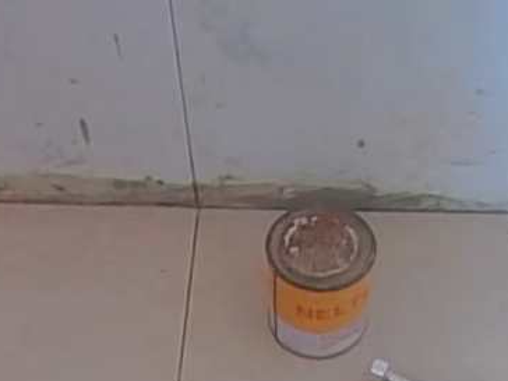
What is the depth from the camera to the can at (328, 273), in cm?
65.2
